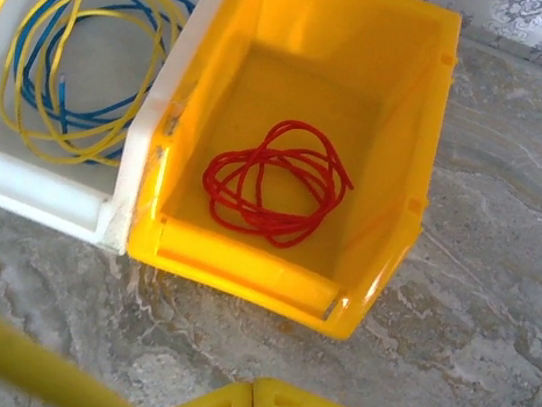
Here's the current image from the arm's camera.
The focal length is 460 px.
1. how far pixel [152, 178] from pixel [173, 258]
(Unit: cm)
roughly 4.2 centimeters
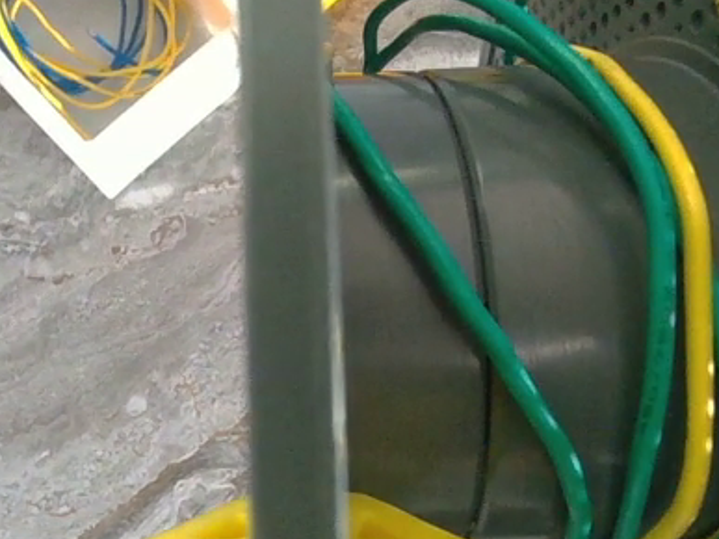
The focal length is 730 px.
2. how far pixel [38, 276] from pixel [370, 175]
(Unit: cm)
roughly 34.5 centimeters
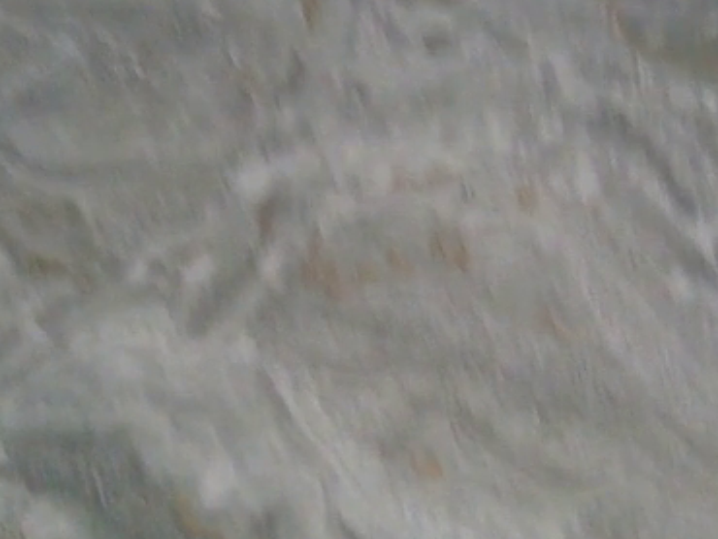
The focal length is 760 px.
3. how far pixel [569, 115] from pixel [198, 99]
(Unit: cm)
roughly 13.8 centimeters
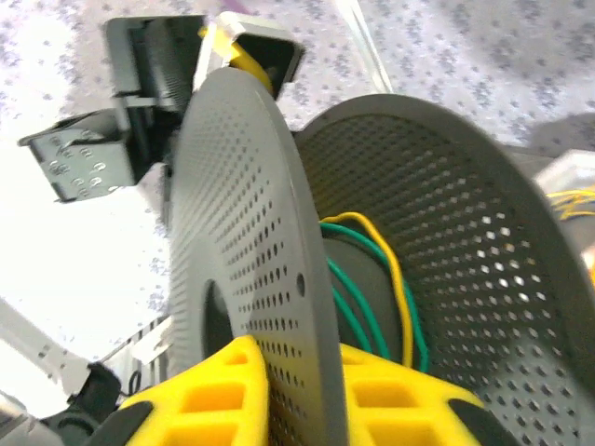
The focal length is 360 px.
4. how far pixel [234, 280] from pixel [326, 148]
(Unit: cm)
roughly 10.5 centimeters
